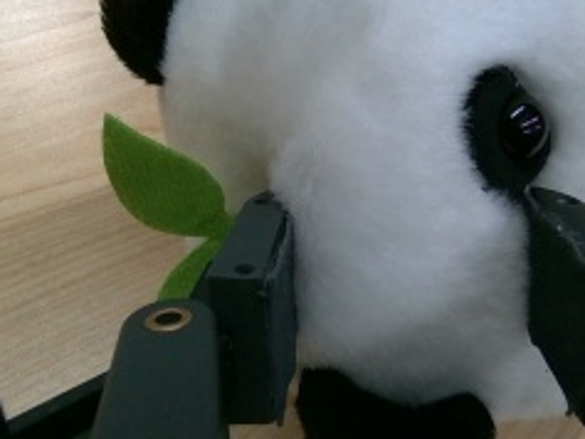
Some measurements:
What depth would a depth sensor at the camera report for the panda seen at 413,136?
8.3 cm
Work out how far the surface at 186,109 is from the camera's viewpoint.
11.0 cm
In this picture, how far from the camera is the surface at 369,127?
8.4 cm
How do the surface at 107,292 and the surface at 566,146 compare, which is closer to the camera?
the surface at 566,146
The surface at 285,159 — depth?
9.0 cm
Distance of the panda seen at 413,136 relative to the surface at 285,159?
2.2 cm
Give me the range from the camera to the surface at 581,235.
7.0 cm
